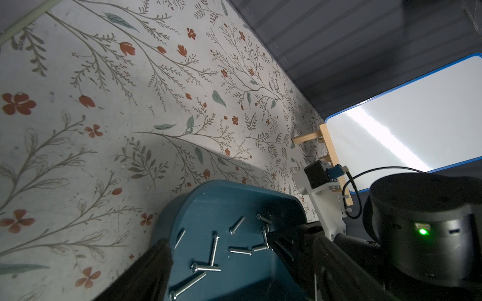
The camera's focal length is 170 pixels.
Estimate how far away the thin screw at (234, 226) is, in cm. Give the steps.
Real span: about 2.9 cm
Endpoints: (230, 233), (242, 216)
Span in pixels = sqrt((242 - 230)^2 + (233 - 216)^2) = 21 px
Distance from the camera = focal length * real span / span in pixels = 170 * 2.9 / 21 = 23.5 cm
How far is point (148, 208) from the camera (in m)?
0.172
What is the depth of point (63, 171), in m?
0.133
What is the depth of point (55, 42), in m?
0.143
